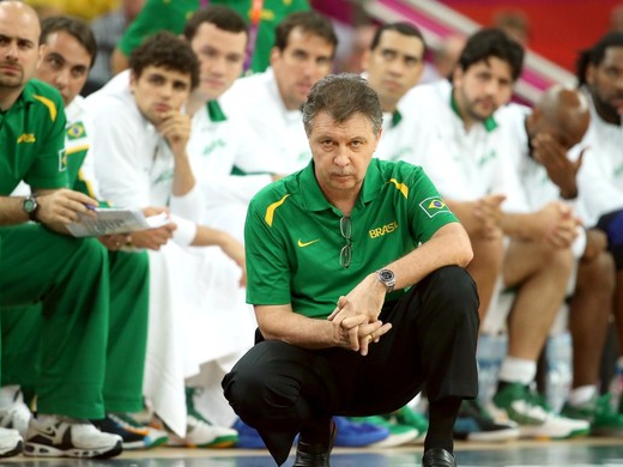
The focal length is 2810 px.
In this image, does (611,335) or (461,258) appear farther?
(611,335)

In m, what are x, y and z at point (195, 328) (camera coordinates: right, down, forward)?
(-0.52, 0.43, 12.66)

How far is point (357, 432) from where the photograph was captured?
12639 mm

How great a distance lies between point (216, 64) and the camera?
530 inches

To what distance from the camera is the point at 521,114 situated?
15.1 meters

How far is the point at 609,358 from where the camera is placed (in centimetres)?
1794

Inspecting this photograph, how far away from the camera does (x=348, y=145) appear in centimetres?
848

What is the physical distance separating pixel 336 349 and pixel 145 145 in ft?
13.0

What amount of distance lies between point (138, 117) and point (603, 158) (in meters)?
3.77

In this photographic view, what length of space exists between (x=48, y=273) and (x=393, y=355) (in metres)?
2.51

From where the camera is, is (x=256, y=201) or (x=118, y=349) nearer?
(x=256, y=201)

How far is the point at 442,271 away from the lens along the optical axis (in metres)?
8.48

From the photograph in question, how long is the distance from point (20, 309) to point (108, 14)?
6041 mm

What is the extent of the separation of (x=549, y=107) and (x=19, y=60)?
14.8 ft

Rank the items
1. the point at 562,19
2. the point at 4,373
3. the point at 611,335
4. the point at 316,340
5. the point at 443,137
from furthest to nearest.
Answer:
the point at 562,19
the point at 611,335
the point at 443,137
the point at 4,373
the point at 316,340

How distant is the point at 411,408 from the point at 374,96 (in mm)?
5257

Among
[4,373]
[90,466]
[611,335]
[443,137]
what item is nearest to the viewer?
[90,466]

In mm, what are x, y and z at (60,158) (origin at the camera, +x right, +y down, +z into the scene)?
(-986, -294, 11047)

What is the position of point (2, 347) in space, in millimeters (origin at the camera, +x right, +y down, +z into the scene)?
(-1288, 478, 11753)

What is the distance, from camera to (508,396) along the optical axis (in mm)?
14008

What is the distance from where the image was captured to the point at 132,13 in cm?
1746

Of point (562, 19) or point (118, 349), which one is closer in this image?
point (118, 349)

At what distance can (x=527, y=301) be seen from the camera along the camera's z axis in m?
14.1
